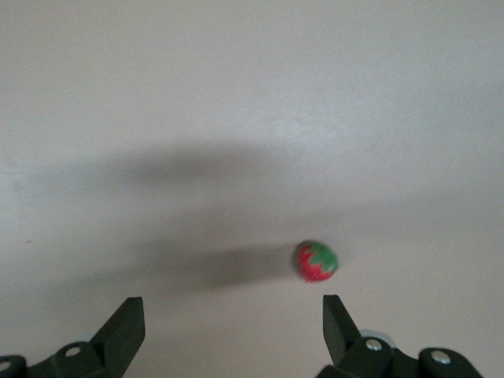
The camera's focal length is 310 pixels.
Compared with the jaws, the small red strawberry is off to the right.
The forward offset of the small red strawberry from the gripper's fingertips along the gripper's axis is eight centimetres.
